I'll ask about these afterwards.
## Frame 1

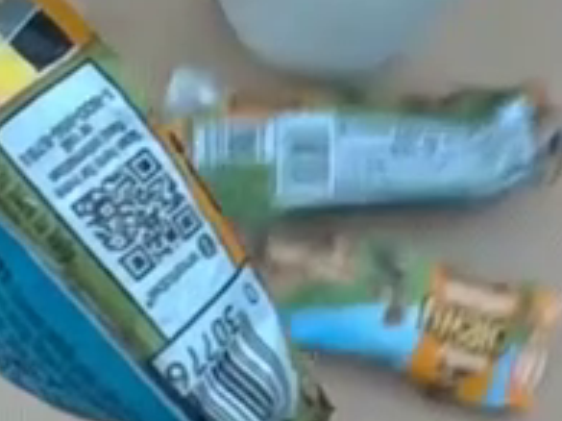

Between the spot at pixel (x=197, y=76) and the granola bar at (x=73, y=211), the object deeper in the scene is the spot at pixel (x=197, y=76).
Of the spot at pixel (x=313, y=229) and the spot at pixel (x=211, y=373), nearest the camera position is the spot at pixel (x=211, y=373).
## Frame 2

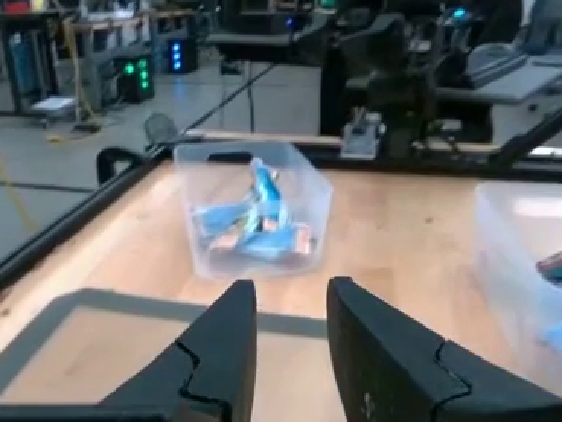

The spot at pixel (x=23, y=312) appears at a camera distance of 41 cm.
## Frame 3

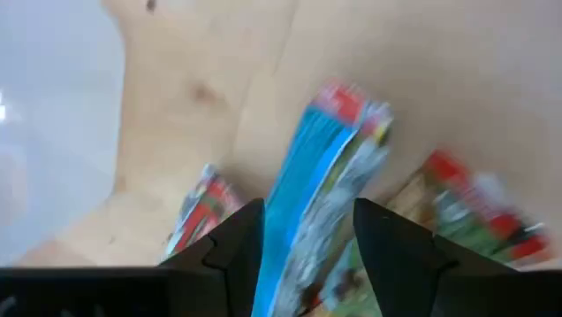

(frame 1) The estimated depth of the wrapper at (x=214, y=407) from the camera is 9 cm.
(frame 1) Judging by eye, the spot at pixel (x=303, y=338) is 27 cm from the camera.
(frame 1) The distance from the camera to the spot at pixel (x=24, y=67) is 9 cm.
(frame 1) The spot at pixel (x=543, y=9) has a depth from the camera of 38 cm.
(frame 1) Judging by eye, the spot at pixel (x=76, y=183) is 9 cm from the camera.
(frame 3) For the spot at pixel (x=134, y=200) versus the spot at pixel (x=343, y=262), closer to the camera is the spot at pixel (x=343, y=262).
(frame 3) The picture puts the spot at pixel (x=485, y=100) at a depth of 10 cm.
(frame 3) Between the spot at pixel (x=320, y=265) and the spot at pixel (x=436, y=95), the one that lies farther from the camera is the spot at pixel (x=320, y=265).
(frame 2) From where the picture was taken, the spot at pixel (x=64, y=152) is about 351 cm away.
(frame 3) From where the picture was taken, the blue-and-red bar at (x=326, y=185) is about 12 cm away.
